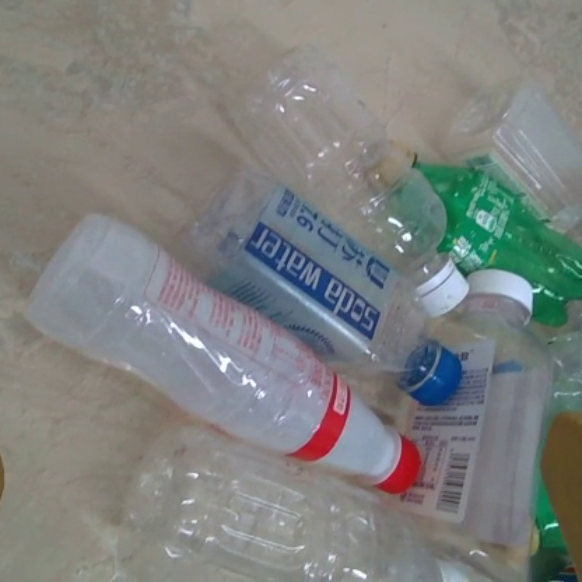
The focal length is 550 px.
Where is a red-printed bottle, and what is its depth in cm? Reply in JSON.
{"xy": [114, 295], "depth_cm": 19.9}
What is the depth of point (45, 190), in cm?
26.2
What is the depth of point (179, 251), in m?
0.283
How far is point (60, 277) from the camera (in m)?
0.194
